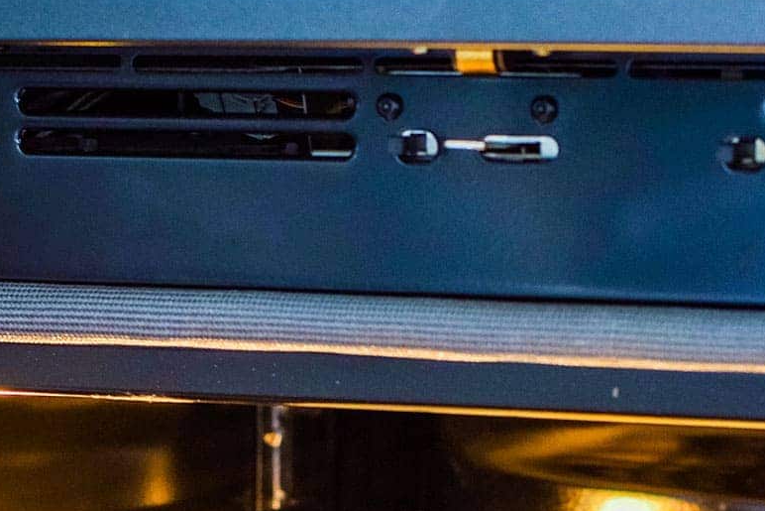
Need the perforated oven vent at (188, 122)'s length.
111 mm

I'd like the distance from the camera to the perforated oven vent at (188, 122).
988 mm

